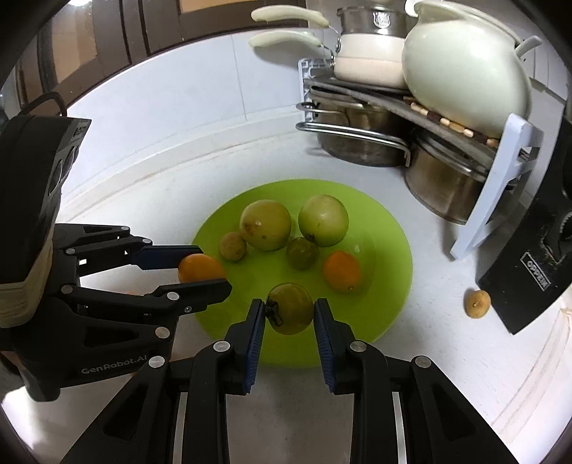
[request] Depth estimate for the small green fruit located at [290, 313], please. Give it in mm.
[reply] 109 mm
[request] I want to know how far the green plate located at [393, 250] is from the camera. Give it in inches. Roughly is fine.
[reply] 8 in
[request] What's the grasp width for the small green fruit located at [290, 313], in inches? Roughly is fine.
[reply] 1 in
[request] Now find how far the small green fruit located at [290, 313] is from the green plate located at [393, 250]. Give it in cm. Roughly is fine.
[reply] 14 cm
